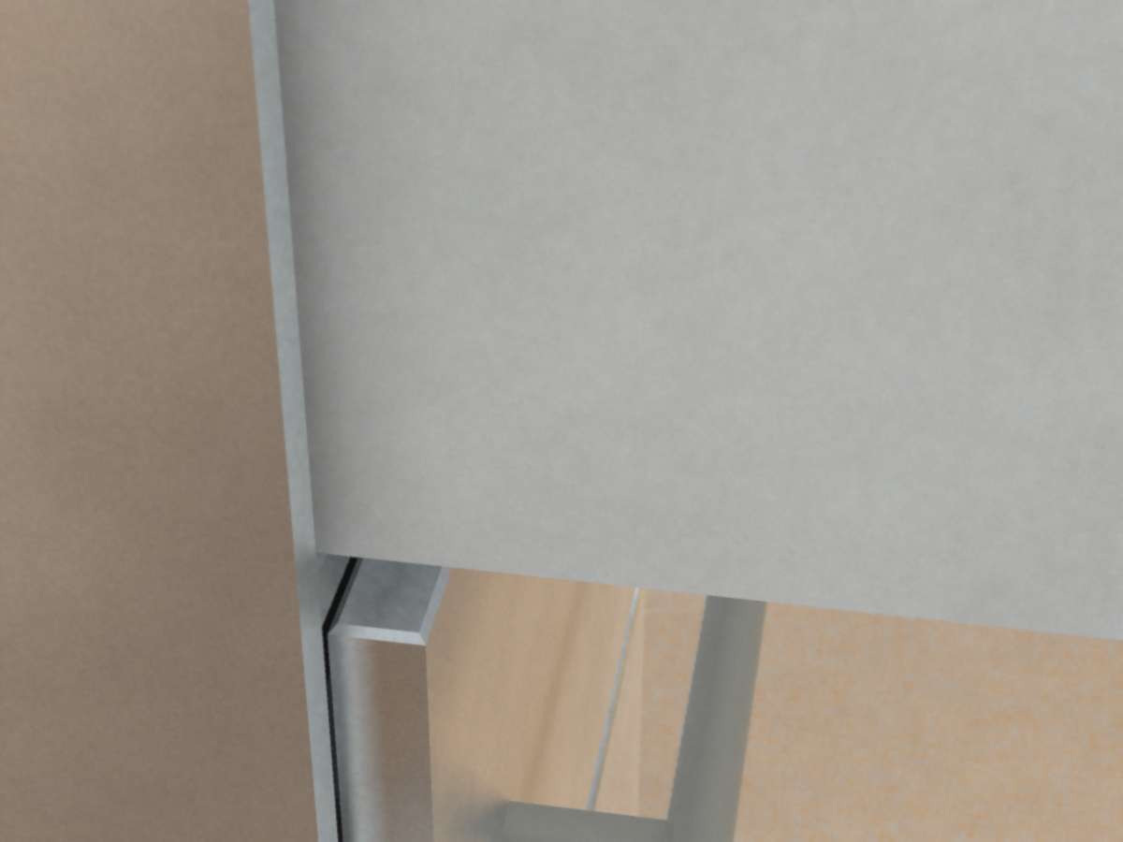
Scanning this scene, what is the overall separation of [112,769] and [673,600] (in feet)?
6.227

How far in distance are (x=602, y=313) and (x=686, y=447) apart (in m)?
0.019

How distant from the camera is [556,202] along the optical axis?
0.221 m

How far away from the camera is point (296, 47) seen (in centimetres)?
21.6

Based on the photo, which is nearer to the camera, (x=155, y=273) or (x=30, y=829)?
(x=155, y=273)

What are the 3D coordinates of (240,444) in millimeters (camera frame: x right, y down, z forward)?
(-34, 3, 228)

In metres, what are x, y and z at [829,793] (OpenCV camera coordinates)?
(0.240, 0.334, 1.919)

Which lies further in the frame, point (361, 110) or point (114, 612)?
point (114, 612)

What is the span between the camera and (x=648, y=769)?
6.379 feet

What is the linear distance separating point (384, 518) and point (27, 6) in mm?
74

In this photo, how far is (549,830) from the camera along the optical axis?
0.333 m

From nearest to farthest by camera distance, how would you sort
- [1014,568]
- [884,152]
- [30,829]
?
[884,152] → [1014,568] → [30,829]

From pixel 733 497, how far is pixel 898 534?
0.061 ft

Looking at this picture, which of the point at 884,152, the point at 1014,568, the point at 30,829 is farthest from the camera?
the point at 30,829

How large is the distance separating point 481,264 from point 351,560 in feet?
0.983

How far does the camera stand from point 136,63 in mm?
205

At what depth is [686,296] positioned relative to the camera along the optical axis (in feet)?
0.737

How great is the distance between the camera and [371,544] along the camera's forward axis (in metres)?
0.251

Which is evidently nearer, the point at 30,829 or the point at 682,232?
the point at 682,232

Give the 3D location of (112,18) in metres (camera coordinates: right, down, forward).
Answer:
(-0.042, -0.038, 0.202)

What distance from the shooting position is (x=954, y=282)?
218 millimetres

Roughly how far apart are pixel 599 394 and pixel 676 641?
6.152ft

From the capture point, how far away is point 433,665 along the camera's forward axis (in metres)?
0.262
